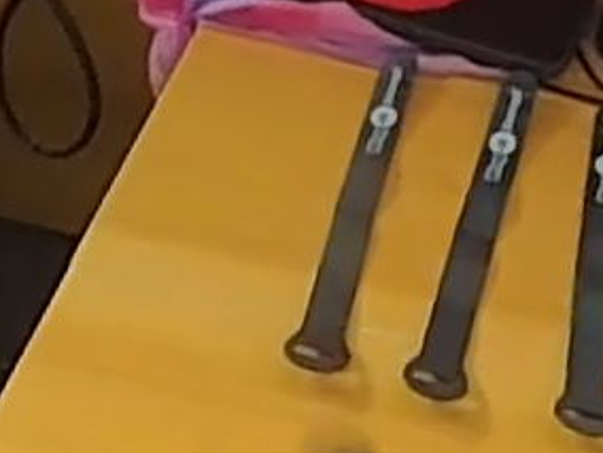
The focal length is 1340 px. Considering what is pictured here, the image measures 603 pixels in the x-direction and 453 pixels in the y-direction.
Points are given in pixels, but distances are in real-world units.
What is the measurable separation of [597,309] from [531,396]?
58 mm

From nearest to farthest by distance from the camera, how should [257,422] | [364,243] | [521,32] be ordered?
[257,422]
[364,243]
[521,32]

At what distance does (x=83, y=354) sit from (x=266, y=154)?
0.459 feet

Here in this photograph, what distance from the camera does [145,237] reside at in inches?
24.43

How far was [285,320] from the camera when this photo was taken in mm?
594

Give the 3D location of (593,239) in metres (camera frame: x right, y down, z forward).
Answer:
(0.136, 0.006, 0.617)

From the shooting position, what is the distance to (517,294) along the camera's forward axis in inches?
23.64

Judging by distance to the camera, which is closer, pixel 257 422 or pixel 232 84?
pixel 257 422

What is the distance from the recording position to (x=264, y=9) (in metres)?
0.70

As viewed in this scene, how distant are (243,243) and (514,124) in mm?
151

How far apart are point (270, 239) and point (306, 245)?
0.056 ft

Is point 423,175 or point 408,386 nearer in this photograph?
point 408,386

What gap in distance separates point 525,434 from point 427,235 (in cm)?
11.5

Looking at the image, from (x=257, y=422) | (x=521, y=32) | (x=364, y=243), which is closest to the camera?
(x=257, y=422)

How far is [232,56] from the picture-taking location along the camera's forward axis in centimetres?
69.4

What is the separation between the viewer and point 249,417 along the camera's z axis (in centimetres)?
56.1

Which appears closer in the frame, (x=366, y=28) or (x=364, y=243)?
(x=364, y=243)

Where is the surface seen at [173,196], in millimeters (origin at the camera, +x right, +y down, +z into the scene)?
(-60, -14, 637)

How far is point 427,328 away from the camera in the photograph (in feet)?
1.93

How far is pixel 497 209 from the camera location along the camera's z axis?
0.64m

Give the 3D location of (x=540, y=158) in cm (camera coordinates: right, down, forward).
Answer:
(11.7, -3.3, 65.1)

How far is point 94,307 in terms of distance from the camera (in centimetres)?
59.3

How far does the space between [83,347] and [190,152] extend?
4.75 inches
